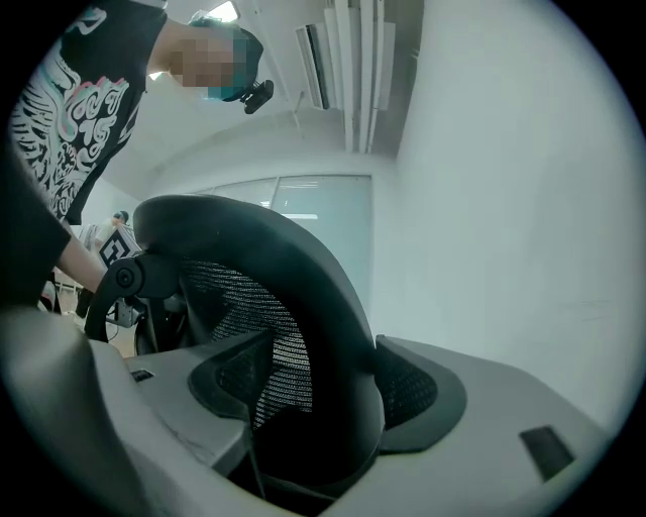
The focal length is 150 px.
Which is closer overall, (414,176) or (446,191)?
(446,191)

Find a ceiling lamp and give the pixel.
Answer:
(224, 11)

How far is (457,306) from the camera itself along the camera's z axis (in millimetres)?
506

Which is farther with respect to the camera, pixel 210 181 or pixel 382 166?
pixel 210 181

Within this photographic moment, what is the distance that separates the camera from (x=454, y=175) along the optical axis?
1.725ft

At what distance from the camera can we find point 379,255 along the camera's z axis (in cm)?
127.8

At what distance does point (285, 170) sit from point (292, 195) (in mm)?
407

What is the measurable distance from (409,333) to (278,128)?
302.1cm

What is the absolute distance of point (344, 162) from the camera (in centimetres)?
156.0

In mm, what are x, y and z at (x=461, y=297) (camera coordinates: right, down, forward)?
(563, 163, 489)

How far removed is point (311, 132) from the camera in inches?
69.25

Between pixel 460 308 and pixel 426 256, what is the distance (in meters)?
0.416

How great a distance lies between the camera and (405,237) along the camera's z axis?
3.990 ft

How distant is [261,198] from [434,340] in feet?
6.413

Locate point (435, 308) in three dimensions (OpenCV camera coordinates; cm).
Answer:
(58.4, 26.8, 67.6)

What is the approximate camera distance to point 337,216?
1430 millimetres

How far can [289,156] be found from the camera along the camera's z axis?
1.705 m

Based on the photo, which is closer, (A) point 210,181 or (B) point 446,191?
(B) point 446,191
